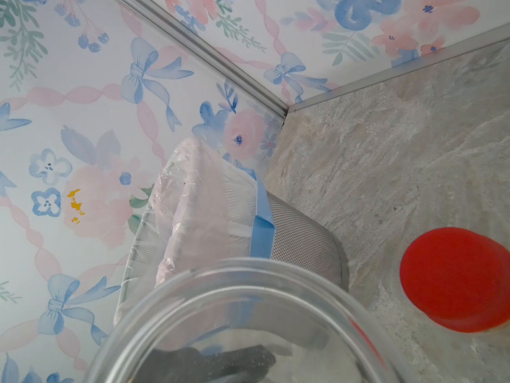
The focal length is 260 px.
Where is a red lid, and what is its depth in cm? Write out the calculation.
Pixel: (461, 275)
Edges: (444, 326), (478, 234)
Size in the image = √((478 - 444)² + (326 - 234)²) = 98 px
Actual size ≈ 6.7 cm
Distance = focal length × actual size / size in the image = 260 × 6.7 / 98 = 17.8 cm
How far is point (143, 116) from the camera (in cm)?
65.0
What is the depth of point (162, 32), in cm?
64.9
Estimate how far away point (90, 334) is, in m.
0.66
